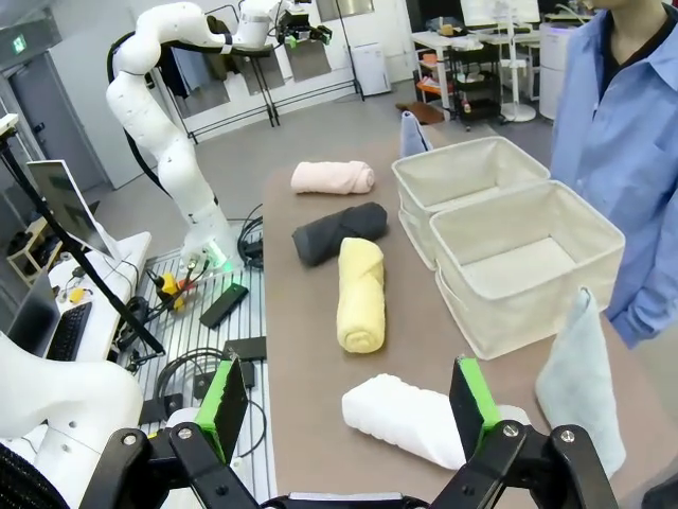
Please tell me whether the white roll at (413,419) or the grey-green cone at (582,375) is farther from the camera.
The white roll
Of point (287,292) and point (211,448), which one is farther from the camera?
Point (287,292)
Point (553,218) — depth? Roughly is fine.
Roughly 0.69 m
